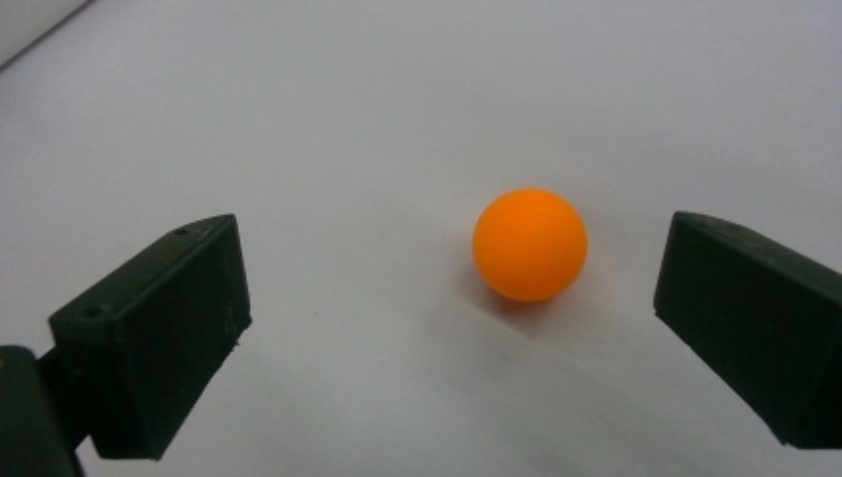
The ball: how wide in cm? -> Looks like 3.8 cm.
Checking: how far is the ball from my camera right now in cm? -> 14.4 cm.
